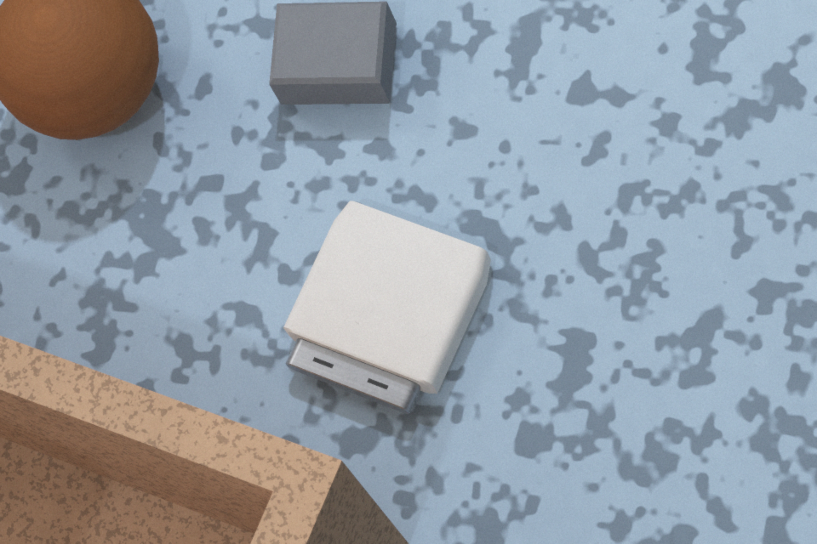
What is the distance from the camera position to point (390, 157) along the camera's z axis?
0.62 m

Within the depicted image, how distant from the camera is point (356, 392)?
1.940 ft

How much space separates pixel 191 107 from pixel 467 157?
74 millimetres

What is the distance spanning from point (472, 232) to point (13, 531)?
133 mm

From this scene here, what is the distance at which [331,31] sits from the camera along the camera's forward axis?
0.61 metres

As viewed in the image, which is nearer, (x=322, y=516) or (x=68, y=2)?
(x=322, y=516)

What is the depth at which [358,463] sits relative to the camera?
59.1 centimetres

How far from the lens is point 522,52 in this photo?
0.62 meters

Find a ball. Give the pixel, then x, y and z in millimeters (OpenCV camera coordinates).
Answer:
[76, 64], at (-80, -50, 598)

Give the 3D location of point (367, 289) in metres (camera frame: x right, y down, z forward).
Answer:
(-0.010, 0.004, 0.595)

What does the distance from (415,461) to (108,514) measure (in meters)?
0.07

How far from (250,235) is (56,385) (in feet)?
0.33

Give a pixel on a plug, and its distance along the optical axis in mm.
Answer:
(385,307), 592 mm

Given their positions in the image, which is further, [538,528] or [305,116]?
[305,116]

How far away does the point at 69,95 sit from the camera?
23.65 inches

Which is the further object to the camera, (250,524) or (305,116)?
(305,116)

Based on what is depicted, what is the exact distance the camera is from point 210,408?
1.978 ft

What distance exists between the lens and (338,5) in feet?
2.02

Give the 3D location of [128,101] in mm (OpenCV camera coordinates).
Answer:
(-69, -42, 610)
